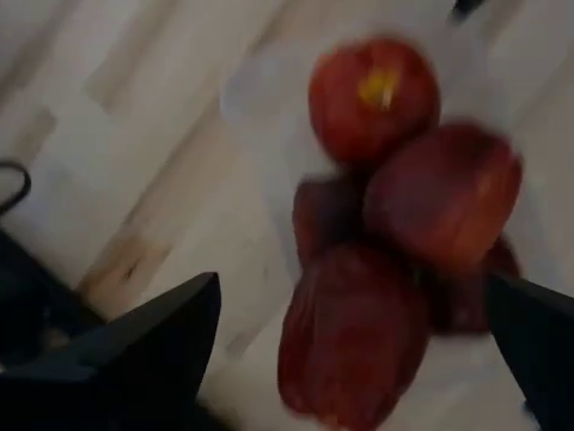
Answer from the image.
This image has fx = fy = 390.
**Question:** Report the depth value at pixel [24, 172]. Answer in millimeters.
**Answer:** 334 mm

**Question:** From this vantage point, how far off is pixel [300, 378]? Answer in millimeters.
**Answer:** 183 mm

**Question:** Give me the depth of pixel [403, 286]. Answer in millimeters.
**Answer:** 184 mm

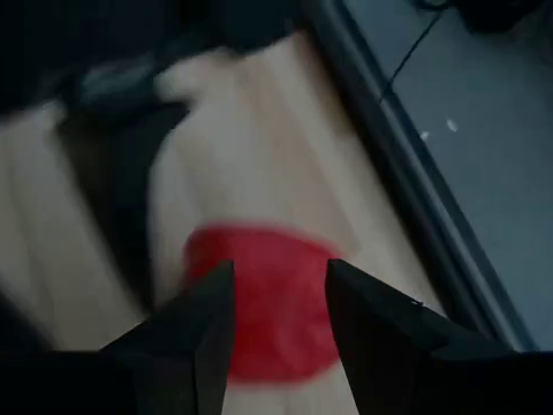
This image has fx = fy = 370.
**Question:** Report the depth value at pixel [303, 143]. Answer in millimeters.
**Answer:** 262 mm

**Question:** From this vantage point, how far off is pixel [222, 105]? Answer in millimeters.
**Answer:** 248 mm

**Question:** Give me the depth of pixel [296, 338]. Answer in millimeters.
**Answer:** 160 mm

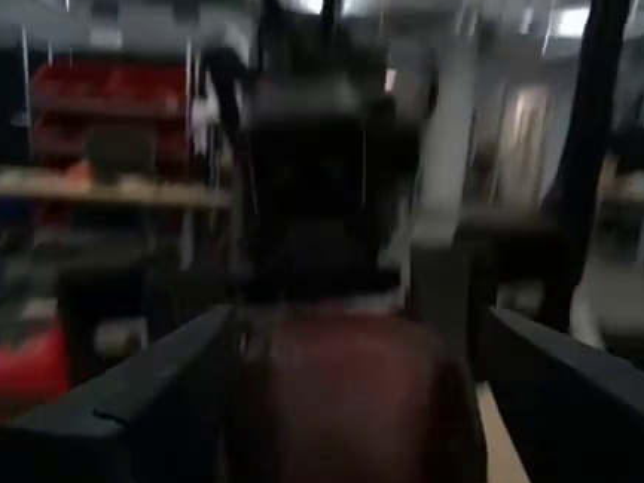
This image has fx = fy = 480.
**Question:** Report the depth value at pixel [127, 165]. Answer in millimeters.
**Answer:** 3194 mm

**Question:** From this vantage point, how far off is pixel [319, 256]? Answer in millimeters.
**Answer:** 183 mm

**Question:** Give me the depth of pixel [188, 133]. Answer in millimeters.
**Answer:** 3536 mm

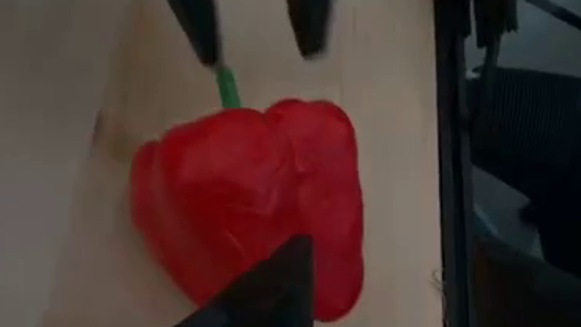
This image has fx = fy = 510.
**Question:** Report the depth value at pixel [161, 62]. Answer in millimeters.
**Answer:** 213 mm

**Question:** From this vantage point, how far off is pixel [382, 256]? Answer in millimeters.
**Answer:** 231 mm

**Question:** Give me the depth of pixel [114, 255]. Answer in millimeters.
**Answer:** 183 mm

